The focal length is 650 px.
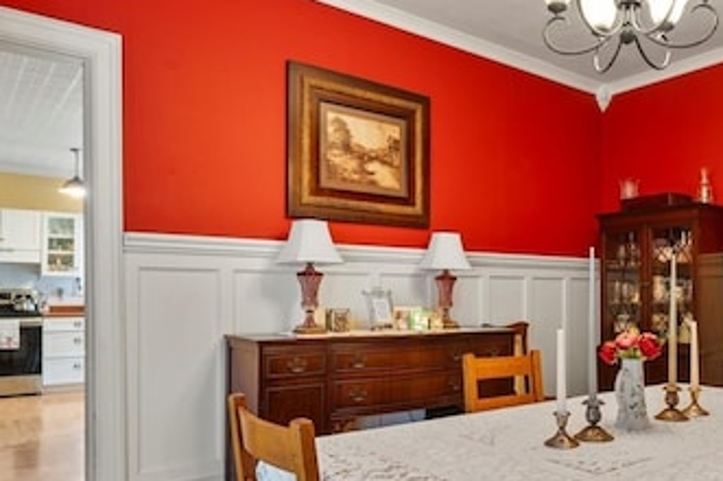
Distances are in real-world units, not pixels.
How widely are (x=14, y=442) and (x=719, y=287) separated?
216 inches

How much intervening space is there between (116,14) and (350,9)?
4.18 ft

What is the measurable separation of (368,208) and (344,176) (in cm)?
24

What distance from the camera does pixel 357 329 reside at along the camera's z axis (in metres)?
3.80

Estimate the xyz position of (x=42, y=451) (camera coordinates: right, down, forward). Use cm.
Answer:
(-229, 158, 525)

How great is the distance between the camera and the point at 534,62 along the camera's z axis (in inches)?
188

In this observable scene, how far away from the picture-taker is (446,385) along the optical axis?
357 centimetres

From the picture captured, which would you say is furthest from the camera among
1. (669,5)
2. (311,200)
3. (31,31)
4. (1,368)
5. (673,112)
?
(1,368)

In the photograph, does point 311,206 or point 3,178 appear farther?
point 3,178

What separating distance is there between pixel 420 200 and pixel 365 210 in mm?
419

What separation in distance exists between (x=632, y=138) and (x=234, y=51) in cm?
303

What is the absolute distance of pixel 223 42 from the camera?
3.66 m

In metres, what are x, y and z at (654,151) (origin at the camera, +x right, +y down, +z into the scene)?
(2.25, -0.69, 4.70)

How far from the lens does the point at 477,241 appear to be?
14.7ft

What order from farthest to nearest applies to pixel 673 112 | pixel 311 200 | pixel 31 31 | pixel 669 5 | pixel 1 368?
1. pixel 1 368
2. pixel 673 112
3. pixel 311 200
4. pixel 31 31
5. pixel 669 5

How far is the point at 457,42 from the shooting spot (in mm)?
4438

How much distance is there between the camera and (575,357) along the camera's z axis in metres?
4.81

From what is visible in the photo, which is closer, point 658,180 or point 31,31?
point 31,31

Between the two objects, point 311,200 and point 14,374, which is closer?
point 311,200

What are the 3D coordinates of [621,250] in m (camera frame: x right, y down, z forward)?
(1.94, 0.07, 4.56)

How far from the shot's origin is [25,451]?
207 inches

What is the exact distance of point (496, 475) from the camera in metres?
1.35

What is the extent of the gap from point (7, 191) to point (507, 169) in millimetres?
7110
